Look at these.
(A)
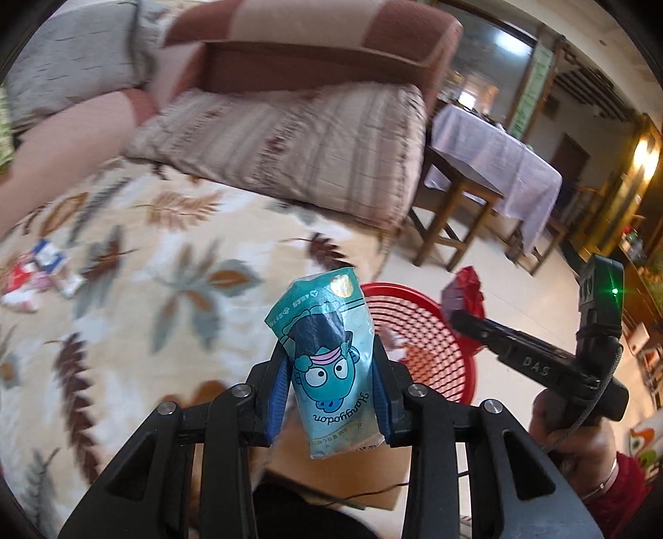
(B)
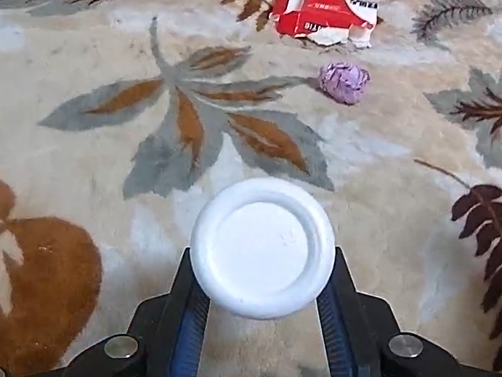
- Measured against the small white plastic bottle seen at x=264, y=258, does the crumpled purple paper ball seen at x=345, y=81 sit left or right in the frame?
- Right.
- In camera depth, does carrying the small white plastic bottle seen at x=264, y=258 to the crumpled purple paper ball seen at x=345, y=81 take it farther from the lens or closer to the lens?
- Farther.
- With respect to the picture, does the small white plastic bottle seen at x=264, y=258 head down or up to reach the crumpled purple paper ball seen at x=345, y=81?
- Up.
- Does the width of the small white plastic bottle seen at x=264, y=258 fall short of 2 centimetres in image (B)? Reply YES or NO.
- NO.
